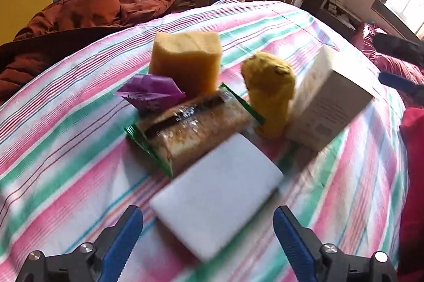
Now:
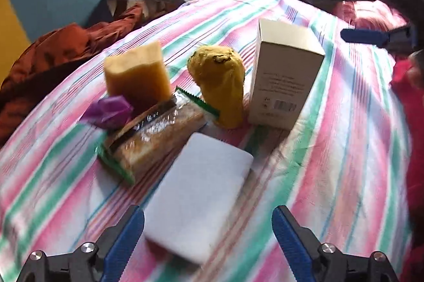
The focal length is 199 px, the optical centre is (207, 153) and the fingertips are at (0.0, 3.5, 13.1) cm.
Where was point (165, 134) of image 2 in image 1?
[212, 130]
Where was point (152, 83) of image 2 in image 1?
[203, 73]
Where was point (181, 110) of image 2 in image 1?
[229, 109]
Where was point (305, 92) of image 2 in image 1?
[345, 123]
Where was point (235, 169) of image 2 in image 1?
[264, 179]
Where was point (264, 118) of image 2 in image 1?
[302, 136]
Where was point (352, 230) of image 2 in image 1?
[356, 251]
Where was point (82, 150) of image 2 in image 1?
[106, 126]
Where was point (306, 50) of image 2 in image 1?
[362, 87]
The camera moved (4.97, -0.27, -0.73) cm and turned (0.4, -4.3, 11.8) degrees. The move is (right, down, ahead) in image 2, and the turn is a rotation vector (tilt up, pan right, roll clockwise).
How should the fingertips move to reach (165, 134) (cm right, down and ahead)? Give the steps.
In image 1: (212, 130)
Lens distortion: small
Corrected for the turn = (212, 130) rotated by (-0.4, 4.3, -11.8) degrees = (222, 129)
Shift in x = 222 - 165 = 57 px
Pixels from centre = 222 - 207 = 15 px
Depth = (focal length * move right - pixels from centre * move ahead) / shift = (199 * 4.97 - 15 * (-0.73)) / 57 = (989.03 - (-10.95)) / 57 = 999.98 / 57 = 17.5 cm
Right of the camera = (x - centre x) * depth / focal length = (165 - 207) * 17.5 / 199 = -3.7 cm
Down from the camera = (y - centre y) * depth / focal length = (134 - 153) * 17.5 / 199 = -1.7 cm
Offset = (right, down, depth) - fingertips = (-3.7, -1.7, 17.5) - (0.0, 3.5, 13.1) = (-3.7, -5.2, 4.4) cm
Would the fingertips close on that exact spot? no
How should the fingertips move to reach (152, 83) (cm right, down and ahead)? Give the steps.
In image 1: (203, 73)
Lens distortion: small
Corrected for the turn = (203, 73) rotated by (-0.4, 4.3, -11.8) degrees = (202, 76)
Shift in x = 202 - 152 = 50 px
Pixels from centre = 202 - 207 = -5 px
Depth = (focal length * move right - pixels from centre * move ahead) / shift = (199 * 4.97 - (-5) * (-0.73)) / 50 = (989.03 - 3.65) / 50 = 985.38 / 50 = 19.7 cm
Right of the camera: about -5.8 cm
Down from the camera: about -7.4 cm
Offset = (right, down, depth) - fingertips = (-5.8, -7.4, 19.7) - (0.0, 3.5, 13.1) = (-5.8, -10.9, 6.6) cm
Would the fingertips close on that exact spot? no
